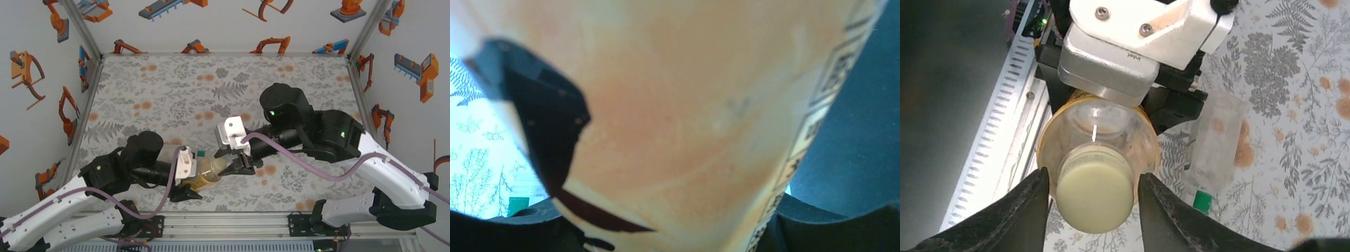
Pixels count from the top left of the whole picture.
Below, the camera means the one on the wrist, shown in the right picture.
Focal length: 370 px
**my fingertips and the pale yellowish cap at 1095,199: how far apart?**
Approx. 0.4 inches

